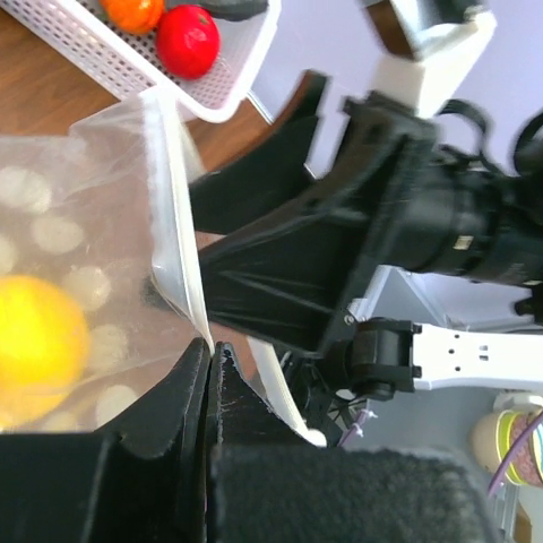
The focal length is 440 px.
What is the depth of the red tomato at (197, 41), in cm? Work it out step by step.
Real size ≈ 7.4 cm
Endpoints: (156, 41), (220, 41)
Apparent size = 220 − 156 = 64 px
Depth = focal length × real size ÷ apparent size = 440 × 7.4 ÷ 64 = 50.9 cm
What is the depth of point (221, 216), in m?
0.257
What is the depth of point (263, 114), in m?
0.653
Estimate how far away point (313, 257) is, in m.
0.176
